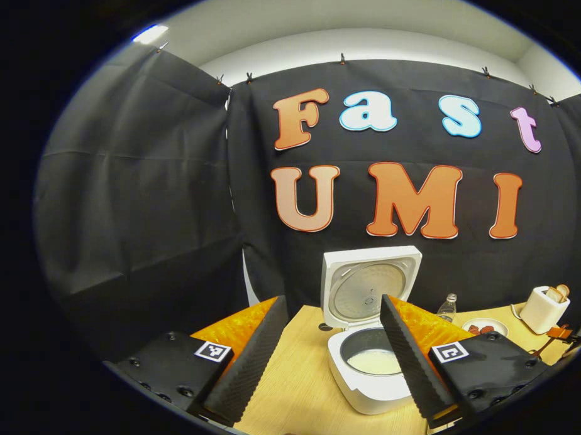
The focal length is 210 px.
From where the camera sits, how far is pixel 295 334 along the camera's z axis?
63.1 centimetres

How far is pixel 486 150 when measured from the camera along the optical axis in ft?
1.511

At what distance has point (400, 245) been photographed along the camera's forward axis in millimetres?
672

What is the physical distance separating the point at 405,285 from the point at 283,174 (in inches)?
27.74

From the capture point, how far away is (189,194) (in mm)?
753

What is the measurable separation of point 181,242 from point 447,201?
1009mm

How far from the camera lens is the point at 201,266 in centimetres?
75.6

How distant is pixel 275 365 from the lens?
451 mm

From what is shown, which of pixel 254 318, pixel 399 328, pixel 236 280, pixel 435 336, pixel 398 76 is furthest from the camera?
pixel 236 280

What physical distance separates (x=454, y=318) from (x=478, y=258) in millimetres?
304

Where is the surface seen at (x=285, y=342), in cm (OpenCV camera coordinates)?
(-4.5, 49.4, 58.1)

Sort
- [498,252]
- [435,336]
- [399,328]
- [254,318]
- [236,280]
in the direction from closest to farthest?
1. [435,336]
2. [399,328]
3. [254,318]
4. [498,252]
5. [236,280]

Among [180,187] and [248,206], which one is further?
[248,206]

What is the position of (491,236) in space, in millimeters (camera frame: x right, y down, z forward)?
(770, 87, 486)

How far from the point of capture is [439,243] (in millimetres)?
597

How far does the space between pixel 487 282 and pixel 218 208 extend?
1.274m

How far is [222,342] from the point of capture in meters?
0.084

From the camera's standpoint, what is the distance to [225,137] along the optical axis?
0.986 meters

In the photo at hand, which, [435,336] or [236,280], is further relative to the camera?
[236,280]

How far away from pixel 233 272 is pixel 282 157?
665 millimetres

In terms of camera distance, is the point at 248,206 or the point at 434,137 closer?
the point at 434,137

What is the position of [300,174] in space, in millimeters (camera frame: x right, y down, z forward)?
(37, -210, 841)

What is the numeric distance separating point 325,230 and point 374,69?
0.895 m
